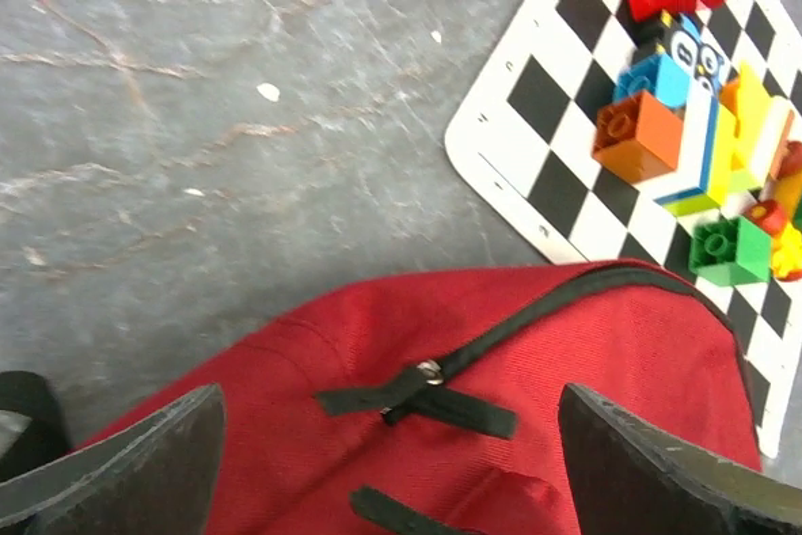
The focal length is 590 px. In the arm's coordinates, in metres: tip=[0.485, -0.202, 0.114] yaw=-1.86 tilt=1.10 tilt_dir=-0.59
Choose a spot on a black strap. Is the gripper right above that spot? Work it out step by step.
Black strap: pixel (16, 393)
Going straight down, the gripper lands at: (334, 402)
Gap right in the picture ≈ -0.087 m
Gap up in the picture ≈ 0.003 m
Picture right, in the arm's axes = (cos(yaw), sin(yaw)) = (cos(-1.86), sin(-1.86)) = (-0.285, -0.958)
Picture up, in the arm's axes = (-sin(yaw), cos(yaw)) = (0.958, -0.285)
Move = gap right × picture right + gap up × picture up = -0.087 × (-0.285, -0.958) + 0.003 × (0.958, -0.285) = (0.028, 0.082) m
Target = tip + move = (0.485, -0.202) + (0.028, 0.082) = (0.513, -0.120) m
Length of the move = √(0.028² + 0.082²) = 0.087 m
Lined up (within 0.02 m)? 0.087 ≥ 0.02, so no
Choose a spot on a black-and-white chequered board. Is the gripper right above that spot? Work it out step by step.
Black-and-white chequered board: pixel (520, 132)
Going straight down, the gripper lands at: (334, 402)
Gap right in the picture ≈ 0.131 m
Gap up in the picture ≈ 0.142 m
Picture right, in the arm's axes = (cos(yaw), sin(yaw)) = (cos(-1.86), sin(-1.86)) = (-0.285, -0.958)
Picture up, in the arm's axes = (-sin(yaw), cos(yaw)) = (0.958, -0.285)
Move = gap right × picture right + gap up × picture up = 0.131 × (-0.285, -0.958) + 0.142 × (0.958, -0.285) = (0.099, -0.166) m
Target = tip + move = (0.485, -0.202) + (0.099, -0.166) = (0.584, -0.368) m
Length of the move = √(0.099² + (-0.166)²) = 0.193 m
Lined up (within 0.02 m)? 0.193 ≥ 0.02, so no
